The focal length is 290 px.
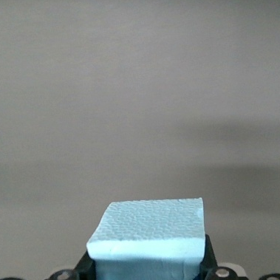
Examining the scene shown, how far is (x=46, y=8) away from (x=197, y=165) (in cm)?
30.9

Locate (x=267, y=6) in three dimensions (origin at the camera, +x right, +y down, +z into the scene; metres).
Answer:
(0.169, -0.178, 0.371)

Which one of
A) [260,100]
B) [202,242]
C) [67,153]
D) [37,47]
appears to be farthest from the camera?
[67,153]

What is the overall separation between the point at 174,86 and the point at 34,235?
34.7cm

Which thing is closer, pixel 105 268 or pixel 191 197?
pixel 105 268

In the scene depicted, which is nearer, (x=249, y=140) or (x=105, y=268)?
(x=105, y=268)

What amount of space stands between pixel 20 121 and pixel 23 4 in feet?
0.541

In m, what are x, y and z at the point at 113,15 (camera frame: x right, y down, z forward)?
(-0.034, -0.170, 0.405)

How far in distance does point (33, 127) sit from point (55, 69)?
9.7 centimetres

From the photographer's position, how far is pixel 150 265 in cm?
12.5

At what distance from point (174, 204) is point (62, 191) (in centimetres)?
35.1

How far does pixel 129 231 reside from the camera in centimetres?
13.6

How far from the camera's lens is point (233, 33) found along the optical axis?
1.263ft

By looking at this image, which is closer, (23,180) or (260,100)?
(260,100)

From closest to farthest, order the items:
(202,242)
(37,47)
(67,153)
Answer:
(202,242) → (37,47) → (67,153)

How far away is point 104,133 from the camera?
1.461 feet

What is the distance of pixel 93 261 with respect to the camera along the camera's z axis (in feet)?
0.432

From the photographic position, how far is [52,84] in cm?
44.1

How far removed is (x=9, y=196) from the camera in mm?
495

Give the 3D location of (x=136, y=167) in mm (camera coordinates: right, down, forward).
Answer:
(-5, 43, 450)

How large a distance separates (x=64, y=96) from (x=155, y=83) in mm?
137

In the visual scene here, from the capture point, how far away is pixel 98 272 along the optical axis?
0.133 meters

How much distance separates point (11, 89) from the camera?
45.2 centimetres
